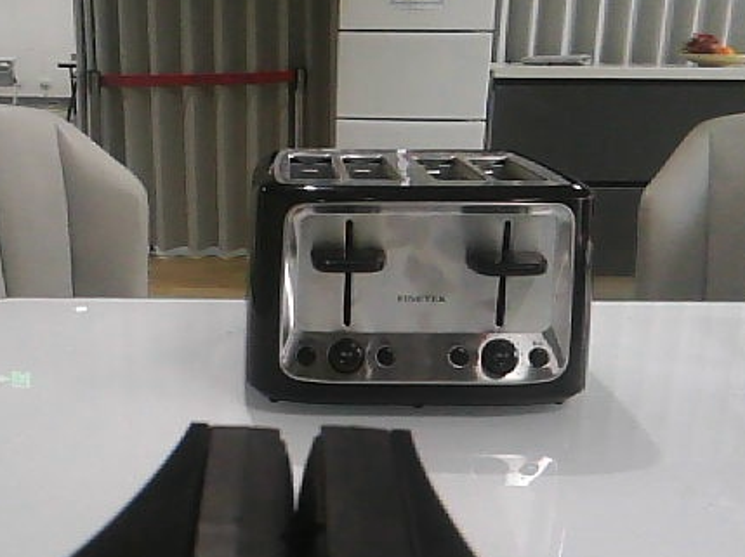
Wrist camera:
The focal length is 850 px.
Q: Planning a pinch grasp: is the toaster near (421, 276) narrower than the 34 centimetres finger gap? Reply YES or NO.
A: YES
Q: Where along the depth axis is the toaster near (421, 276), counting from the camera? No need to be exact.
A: I'd say 0.63 metres.
